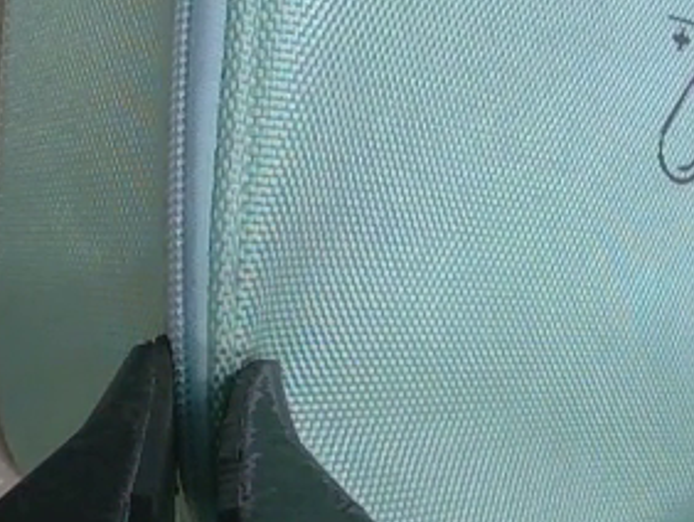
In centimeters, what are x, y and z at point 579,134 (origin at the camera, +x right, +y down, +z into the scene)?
(4.4, -2.4, 18.5)

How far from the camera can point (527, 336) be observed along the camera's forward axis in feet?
0.59

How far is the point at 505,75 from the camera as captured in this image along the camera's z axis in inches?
6.72

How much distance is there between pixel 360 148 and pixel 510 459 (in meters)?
0.07

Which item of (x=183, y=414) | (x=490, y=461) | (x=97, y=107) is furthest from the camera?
(x=490, y=461)

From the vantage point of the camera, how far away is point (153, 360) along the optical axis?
0.13 meters

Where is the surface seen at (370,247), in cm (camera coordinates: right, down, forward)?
(0.3, -0.2, 15.4)

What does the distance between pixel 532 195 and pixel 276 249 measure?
0.06m

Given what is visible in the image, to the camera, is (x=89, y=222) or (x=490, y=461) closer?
(x=89, y=222)

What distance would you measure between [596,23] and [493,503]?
0.09 m

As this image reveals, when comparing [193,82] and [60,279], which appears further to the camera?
[60,279]

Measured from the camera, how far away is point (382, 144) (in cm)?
15.4

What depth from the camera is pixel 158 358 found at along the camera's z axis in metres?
0.13

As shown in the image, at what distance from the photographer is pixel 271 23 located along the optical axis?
0.14 m

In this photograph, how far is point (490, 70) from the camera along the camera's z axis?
6.63 inches

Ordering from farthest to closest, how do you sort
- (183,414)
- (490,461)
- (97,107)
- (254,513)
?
(490,461)
(97,107)
(183,414)
(254,513)

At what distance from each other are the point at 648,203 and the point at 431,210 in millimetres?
61

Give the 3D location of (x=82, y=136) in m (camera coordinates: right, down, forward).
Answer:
(-0.044, -0.021, 0.156)

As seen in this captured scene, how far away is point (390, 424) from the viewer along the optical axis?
0.16 metres

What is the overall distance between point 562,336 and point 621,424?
28mm

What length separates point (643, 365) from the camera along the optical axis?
0.669 ft

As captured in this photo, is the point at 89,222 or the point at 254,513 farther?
the point at 89,222

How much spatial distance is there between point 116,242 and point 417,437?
6.0 cm
